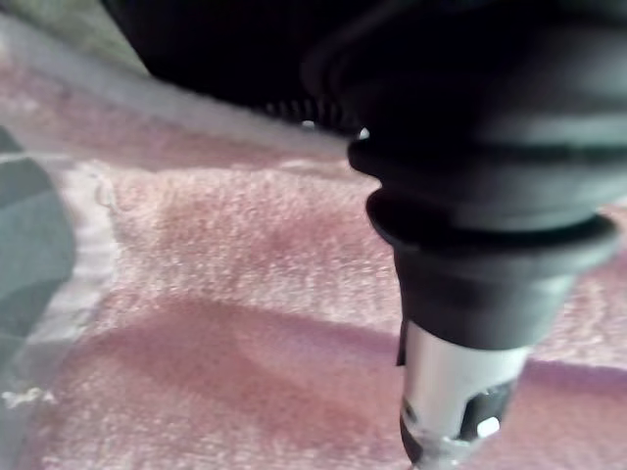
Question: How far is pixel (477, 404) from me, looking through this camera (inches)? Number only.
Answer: 3.0

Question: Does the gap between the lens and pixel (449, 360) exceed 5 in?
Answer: No

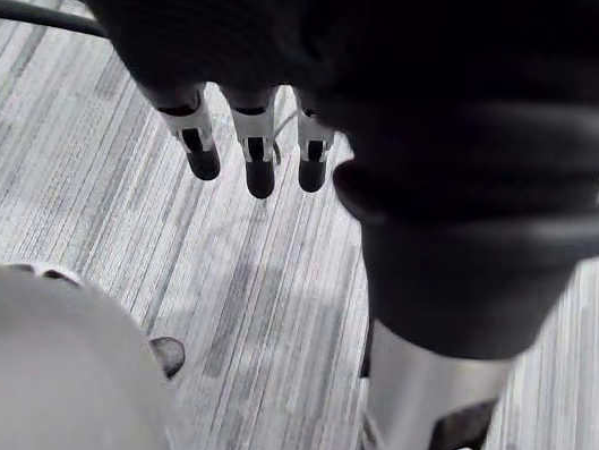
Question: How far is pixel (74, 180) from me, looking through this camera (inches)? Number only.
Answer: 21.1

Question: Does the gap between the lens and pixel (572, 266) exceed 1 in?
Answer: Yes

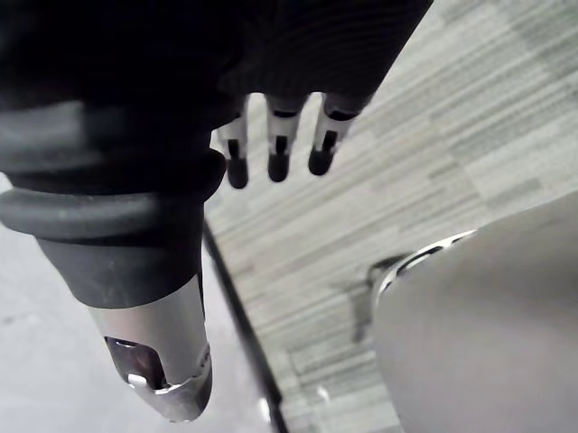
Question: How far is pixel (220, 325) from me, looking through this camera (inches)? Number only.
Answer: 21.9

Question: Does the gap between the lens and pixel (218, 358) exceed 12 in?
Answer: Yes

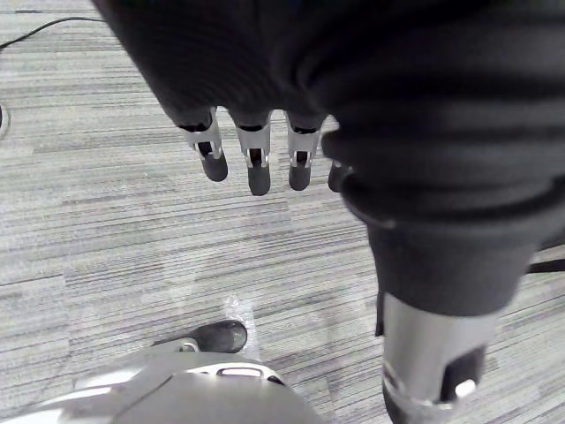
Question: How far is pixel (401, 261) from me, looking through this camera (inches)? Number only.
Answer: 2.7

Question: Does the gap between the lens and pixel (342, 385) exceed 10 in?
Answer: Yes

